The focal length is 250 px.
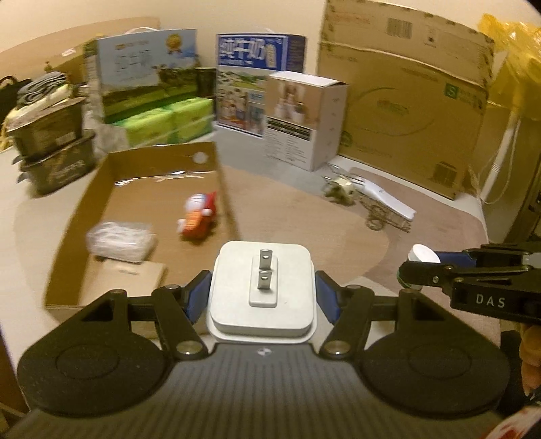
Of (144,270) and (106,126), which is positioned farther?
(106,126)

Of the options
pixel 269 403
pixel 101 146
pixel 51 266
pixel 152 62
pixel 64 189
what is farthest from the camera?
pixel 101 146

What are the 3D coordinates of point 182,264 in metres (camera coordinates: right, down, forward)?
(-0.103, 0.064, 0.302)

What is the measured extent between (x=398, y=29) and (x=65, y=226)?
0.741 m

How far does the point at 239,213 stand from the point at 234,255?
25.4 centimetres

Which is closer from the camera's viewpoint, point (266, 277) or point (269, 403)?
point (269, 403)

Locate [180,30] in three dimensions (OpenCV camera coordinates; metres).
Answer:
(-0.205, -0.451, 0.475)

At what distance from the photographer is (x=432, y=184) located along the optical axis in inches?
19.05

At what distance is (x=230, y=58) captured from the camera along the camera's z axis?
1.852 ft

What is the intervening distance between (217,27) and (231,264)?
5.208ft

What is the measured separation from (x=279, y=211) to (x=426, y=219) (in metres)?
0.286

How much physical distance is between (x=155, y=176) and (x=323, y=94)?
353 mm

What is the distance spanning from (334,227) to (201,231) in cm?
19.9

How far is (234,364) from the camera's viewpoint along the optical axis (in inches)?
2.13

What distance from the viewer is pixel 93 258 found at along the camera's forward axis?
0.940 feet

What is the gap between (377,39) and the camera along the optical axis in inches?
15.66

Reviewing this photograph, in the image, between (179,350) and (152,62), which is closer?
(179,350)

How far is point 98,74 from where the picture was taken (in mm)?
384

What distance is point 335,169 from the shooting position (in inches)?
21.03

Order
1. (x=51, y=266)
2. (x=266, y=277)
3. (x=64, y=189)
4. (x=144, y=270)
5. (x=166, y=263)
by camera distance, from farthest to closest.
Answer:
1. (x=64, y=189)
2. (x=166, y=263)
3. (x=144, y=270)
4. (x=51, y=266)
5. (x=266, y=277)

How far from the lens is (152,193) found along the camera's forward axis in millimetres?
416

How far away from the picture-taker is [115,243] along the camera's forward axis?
0.278 m

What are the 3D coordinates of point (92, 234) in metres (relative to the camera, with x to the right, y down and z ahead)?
(-0.226, 0.028, 0.276)
